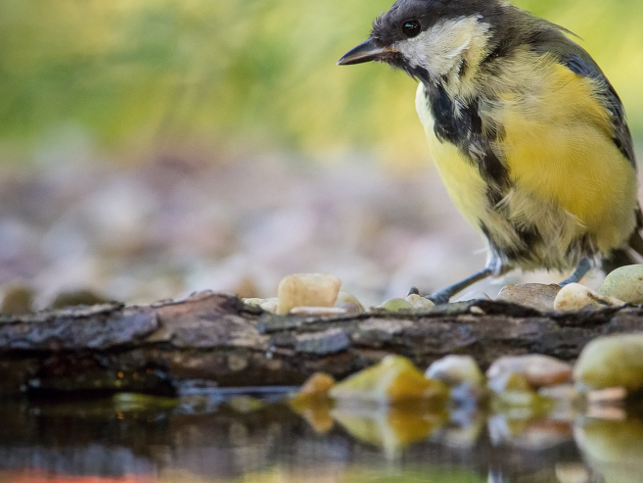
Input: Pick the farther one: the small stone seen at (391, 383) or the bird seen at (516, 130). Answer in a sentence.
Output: Out of the small stone seen at (391, 383) and the bird seen at (516, 130), the one further from the camera is the bird.
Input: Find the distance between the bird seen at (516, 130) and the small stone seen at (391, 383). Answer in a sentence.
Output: The estimated distance from the small stone seen at (391, 383) to the bird seen at (516, 130) is 3.6 inches.
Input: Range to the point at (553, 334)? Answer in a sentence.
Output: The point at (553, 334) has a depth from the camera of 16.4 inches.
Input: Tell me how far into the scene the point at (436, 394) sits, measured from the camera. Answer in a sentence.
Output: In camera coordinates, the point at (436, 394) has a depth of 16.1 inches.
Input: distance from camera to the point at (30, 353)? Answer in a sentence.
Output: The camera sees the point at (30, 353) at a depth of 16.3 inches.
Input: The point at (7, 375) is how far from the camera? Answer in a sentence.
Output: The point at (7, 375) lies at roughly 16.3 inches from the camera.
